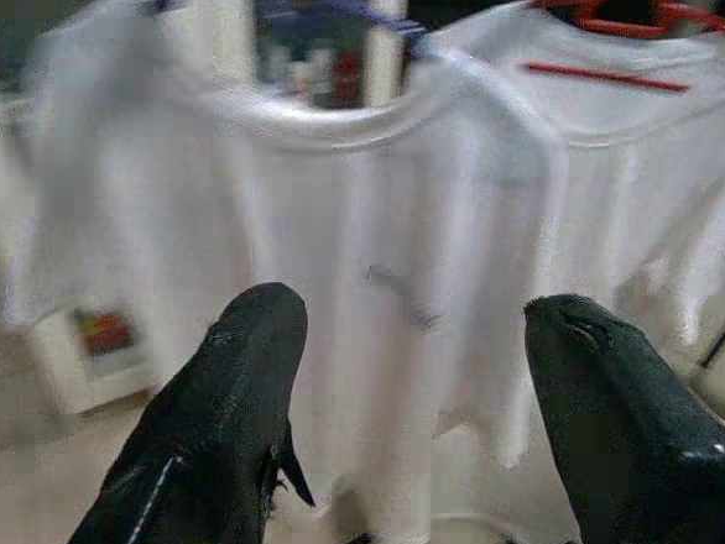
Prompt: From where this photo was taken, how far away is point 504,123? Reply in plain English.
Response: Maybe 283 mm.

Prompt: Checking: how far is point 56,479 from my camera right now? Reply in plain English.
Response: I'd estimate 900 mm.

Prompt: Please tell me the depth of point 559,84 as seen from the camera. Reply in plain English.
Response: Somewhere near 450 mm.

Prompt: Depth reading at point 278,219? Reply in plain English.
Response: Its depth is about 348 mm.

